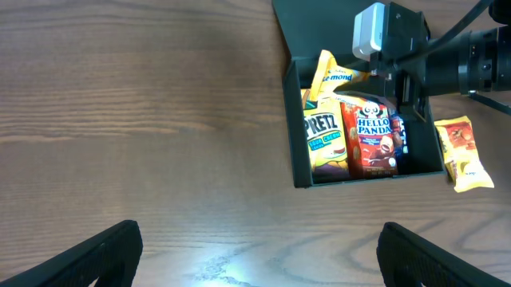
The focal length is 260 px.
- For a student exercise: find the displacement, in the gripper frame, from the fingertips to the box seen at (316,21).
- Right 98 mm, then up 67 mm, then forward 408 mm
